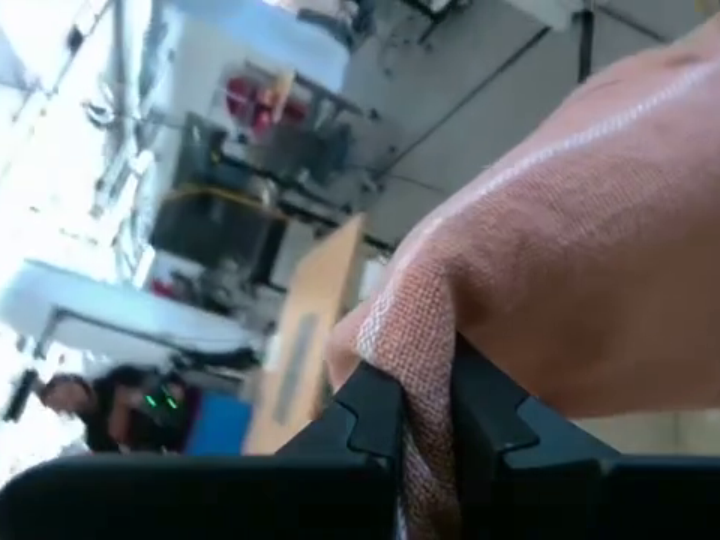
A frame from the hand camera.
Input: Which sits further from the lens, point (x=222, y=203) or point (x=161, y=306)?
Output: point (x=161, y=306)
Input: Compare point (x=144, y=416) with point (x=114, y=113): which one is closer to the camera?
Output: point (x=144, y=416)
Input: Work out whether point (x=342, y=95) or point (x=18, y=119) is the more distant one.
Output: point (x=342, y=95)
